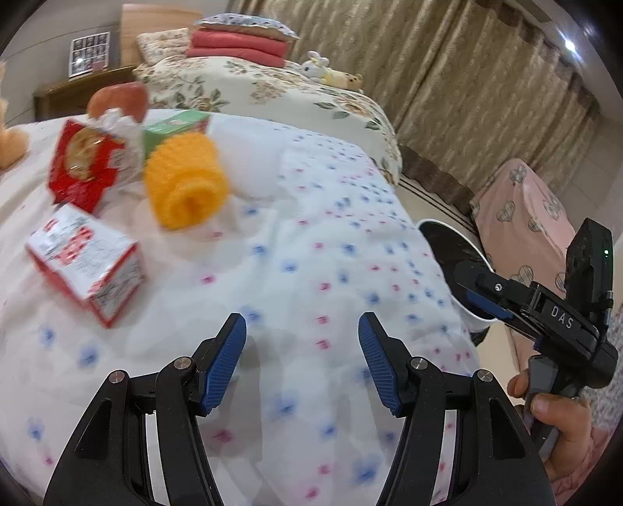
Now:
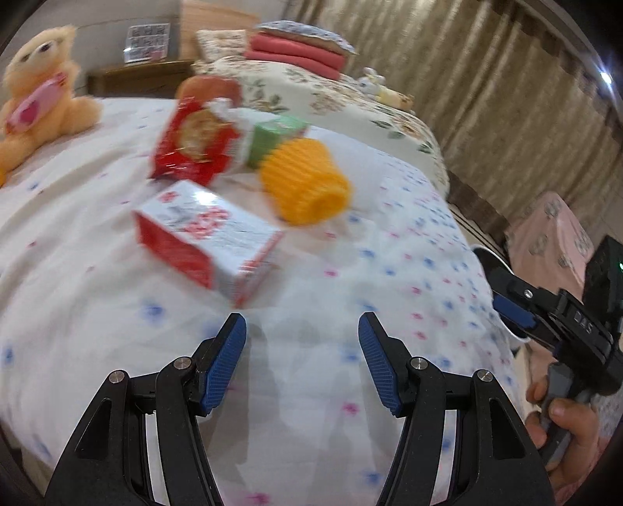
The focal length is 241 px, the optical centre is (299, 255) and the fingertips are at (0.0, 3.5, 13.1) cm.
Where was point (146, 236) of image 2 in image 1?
[41, 265]
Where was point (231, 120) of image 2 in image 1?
[114, 130]
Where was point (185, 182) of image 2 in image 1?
[65, 206]
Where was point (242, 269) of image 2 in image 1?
[90, 292]
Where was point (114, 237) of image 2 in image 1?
[23, 268]
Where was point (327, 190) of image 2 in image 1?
[187, 187]
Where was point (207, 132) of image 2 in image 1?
[90, 149]
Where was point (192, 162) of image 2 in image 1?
[79, 182]
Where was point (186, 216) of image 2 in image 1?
[61, 242]
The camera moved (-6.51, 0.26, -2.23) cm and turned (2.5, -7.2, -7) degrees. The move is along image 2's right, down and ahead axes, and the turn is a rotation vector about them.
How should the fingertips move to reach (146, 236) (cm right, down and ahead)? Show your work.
Same point in image 1: (41, 265)
Lens distortion: too large to triangulate
Depth by eye ≈ 13.0 cm
Right of the camera ≈ -9.7 cm
Down from the camera ≈ -1.2 cm
Offset = (right, down, depth) - fingertips = (-9.7, -1.2, 13.0) - (0.0, 3.5, 13.1) = (-9.7, -4.7, -0.1) cm
Is that point where the fingertips would close? no
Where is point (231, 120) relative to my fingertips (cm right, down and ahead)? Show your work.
Same point in image 1: (114, 130)
Lens distortion: too large to triangulate
Depth by eye ≈ 20.1 cm
Right of the camera ≈ -6.6 cm
Down from the camera ≈ -13.2 cm
Offset = (right, down, depth) - fingertips = (-6.6, -13.2, 20.1) - (0.0, 3.5, 13.1) = (-6.6, -16.7, 7.0) cm
Is that point where the fingertips would close? no
